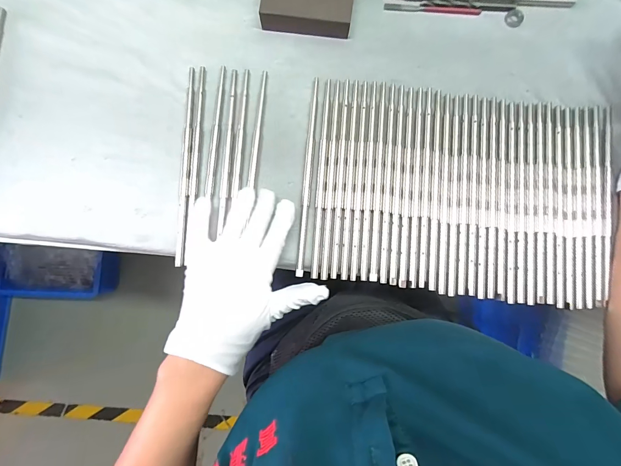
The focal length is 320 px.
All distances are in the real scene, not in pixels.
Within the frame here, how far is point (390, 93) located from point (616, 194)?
25.4 centimetres

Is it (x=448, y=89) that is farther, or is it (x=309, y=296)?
(x=448, y=89)

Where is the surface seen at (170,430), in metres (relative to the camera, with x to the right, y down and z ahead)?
(-0.110, 0.155, 0.250)

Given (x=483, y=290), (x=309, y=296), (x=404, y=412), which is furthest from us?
(x=483, y=290)

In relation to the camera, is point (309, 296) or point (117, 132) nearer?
point (309, 296)

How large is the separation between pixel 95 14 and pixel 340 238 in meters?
0.37

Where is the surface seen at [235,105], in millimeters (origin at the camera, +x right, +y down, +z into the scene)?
(-81, -138, 343)

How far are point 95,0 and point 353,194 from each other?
1.183ft

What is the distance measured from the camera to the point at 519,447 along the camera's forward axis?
156mm

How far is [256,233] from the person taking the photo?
1.008 ft

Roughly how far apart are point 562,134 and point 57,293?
1.24m

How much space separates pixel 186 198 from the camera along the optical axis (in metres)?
0.33

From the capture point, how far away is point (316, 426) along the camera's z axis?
19.4cm

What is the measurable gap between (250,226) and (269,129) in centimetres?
11.0

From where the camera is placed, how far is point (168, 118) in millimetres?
340

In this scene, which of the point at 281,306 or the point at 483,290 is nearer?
the point at 281,306

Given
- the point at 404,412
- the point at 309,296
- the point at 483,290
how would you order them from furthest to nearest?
the point at 483,290
the point at 309,296
the point at 404,412

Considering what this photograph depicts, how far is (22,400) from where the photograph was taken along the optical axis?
1.02 m

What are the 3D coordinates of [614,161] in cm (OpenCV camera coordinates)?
(31.9, -7.5, 33.4)

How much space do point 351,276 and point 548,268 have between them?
19.9 centimetres

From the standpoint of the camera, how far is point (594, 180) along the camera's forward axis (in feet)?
1.09

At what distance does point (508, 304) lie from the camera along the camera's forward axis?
31.8 cm

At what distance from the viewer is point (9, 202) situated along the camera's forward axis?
1.087 ft
